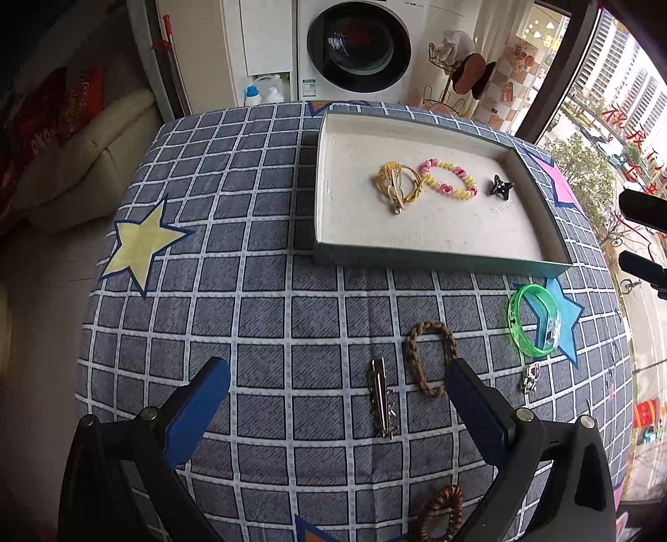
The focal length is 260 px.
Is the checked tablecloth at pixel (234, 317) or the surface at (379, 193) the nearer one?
checked tablecloth at pixel (234, 317)

